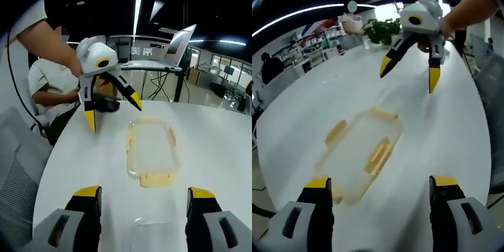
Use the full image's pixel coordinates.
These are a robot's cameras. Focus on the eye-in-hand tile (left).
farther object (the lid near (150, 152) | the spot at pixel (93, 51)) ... the lid near (150, 152)
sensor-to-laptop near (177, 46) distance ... 0.401 metres
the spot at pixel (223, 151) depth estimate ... 0.215 metres
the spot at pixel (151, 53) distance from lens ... 4.308 metres
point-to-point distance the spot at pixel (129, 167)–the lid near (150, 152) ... 0.059 metres
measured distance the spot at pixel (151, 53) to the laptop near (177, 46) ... 5.026 metres
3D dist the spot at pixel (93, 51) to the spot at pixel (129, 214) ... 0.292 metres
